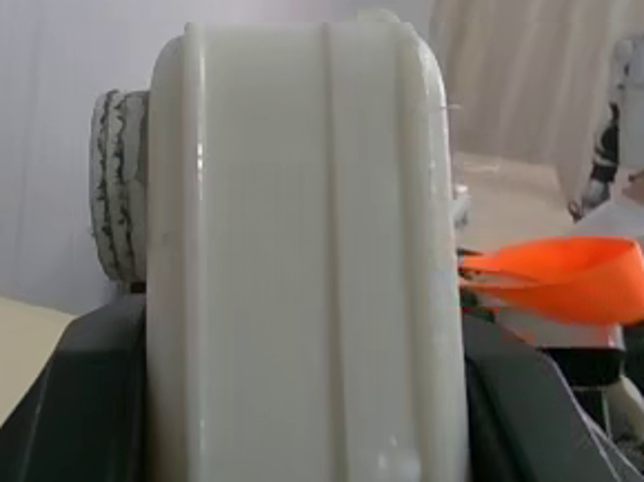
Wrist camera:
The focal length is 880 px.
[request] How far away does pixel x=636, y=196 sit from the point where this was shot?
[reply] I'd estimate 134 centimeters.
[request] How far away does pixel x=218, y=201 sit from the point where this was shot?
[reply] I'd estimate 8 centimeters.
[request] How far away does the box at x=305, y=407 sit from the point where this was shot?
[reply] I'd estimate 7 centimeters.
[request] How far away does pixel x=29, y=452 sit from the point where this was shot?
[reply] I'd estimate 6 centimeters.
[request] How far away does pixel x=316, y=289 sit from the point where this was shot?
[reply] I'd estimate 7 centimeters.
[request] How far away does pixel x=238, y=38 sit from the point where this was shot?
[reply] I'd estimate 8 centimeters.
